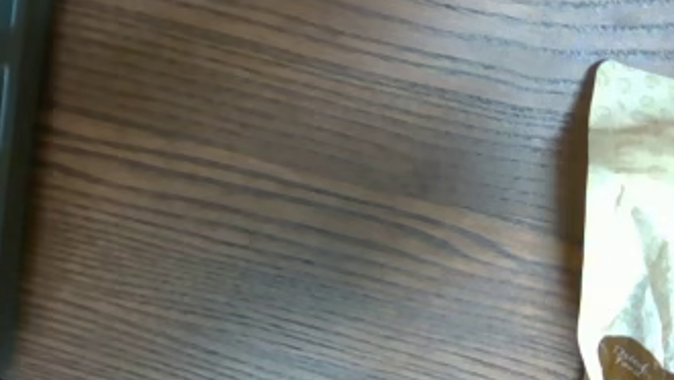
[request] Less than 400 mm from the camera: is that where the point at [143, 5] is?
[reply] yep
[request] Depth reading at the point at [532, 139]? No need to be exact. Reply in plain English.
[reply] In this image, the depth of the point at [532, 139] is roughly 231 mm.
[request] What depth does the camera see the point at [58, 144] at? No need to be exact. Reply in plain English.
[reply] Relative to the camera, the point at [58, 144] sits at a depth of 249 mm.
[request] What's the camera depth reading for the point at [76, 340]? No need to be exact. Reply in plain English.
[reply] By my estimate, the point at [76, 340] is 266 mm from the camera.
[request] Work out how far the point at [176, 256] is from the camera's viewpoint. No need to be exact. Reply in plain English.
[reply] From where the picture was taken, the point at [176, 256] is about 254 mm away.
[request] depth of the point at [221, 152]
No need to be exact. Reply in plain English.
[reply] The distance from the camera to the point at [221, 152] is 243 mm.
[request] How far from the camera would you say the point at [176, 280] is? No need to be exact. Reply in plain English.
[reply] The camera's distance to the point at [176, 280] comes out to 256 mm.
